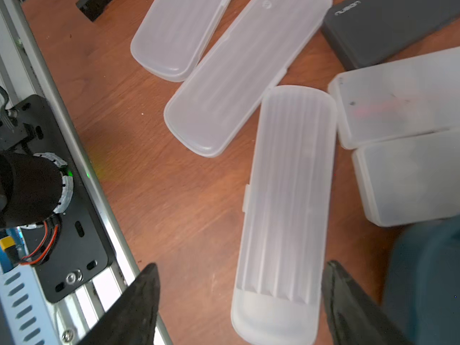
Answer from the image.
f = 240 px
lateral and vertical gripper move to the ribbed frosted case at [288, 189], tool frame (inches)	right 1.6 / down 2.3
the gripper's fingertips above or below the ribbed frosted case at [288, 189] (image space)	below
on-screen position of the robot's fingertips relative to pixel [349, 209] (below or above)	below
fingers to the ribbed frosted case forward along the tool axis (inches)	5.1
